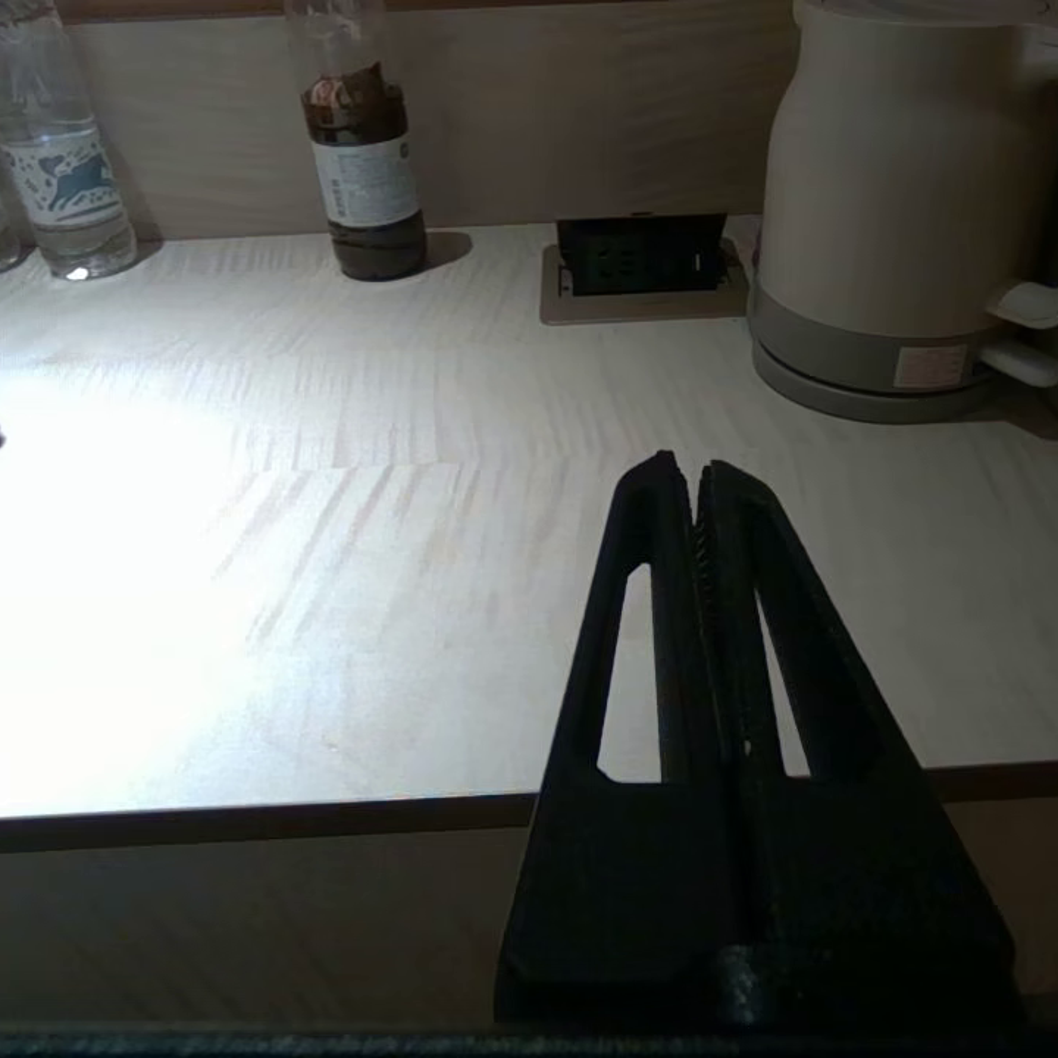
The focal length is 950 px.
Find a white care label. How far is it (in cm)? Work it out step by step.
Location: (369, 196)
Edges: (322, 188), (412, 174)
Span in the image = √((412 − 322)² + (188 − 174)²) = 91 px
Actual span ≈ 5.9 cm
Depth = focal length × actual span / span in the image = 950 × 5.9 / 91 = 61.6 cm
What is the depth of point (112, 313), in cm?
62.3
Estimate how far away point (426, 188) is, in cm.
71.0
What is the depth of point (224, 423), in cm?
51.2
